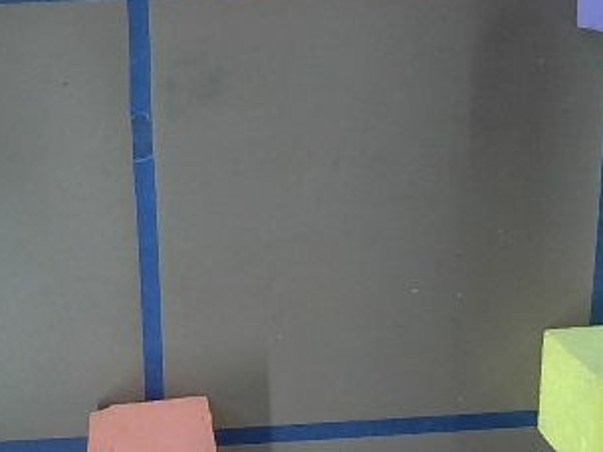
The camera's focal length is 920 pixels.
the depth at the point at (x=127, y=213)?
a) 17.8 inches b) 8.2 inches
a
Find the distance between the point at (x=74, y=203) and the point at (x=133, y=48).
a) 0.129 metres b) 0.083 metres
b
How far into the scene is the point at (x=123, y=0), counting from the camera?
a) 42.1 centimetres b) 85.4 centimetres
a
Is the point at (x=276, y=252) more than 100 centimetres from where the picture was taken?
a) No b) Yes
a
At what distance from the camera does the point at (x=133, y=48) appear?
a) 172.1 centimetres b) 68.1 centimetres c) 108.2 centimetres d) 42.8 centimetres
d
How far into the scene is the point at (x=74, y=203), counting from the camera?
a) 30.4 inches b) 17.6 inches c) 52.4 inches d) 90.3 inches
b
